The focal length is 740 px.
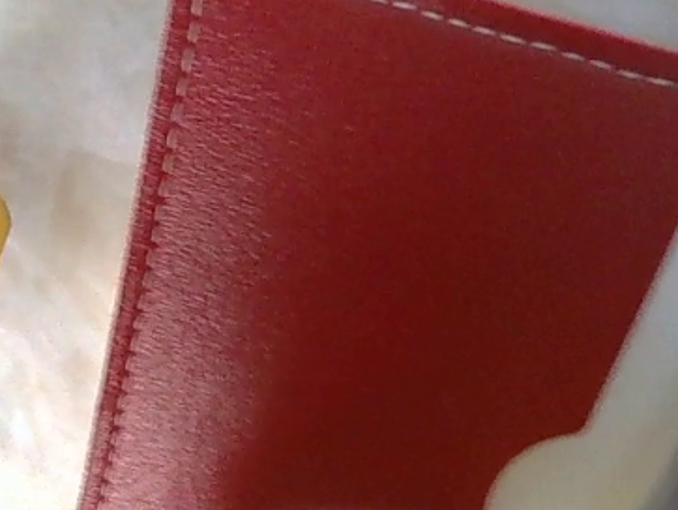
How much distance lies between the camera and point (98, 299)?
175 mm

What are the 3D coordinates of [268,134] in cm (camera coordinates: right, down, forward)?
(-0.8, -1.3, 8.3)

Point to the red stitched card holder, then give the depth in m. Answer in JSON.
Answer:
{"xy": [399, 269], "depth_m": 0.086}

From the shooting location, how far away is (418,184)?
0.273 feet

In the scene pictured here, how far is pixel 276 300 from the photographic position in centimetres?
8.8

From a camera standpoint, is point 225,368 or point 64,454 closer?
point 225,368

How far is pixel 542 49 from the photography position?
7.8cm

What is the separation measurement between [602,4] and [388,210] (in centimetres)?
3.9

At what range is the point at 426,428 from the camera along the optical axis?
0.09 meters

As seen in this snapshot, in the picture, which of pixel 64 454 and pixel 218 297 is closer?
pixel 218 297

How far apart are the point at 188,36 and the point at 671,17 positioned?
5.6 cm

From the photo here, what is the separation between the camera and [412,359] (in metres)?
0.09

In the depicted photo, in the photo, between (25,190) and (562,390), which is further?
(25,190)

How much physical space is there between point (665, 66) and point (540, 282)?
0.03 meters

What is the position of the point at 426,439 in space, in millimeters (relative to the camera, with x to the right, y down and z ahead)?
(11, 23, 91)

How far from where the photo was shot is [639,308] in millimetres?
85

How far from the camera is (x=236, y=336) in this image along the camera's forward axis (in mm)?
90

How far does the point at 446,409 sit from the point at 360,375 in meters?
0.01
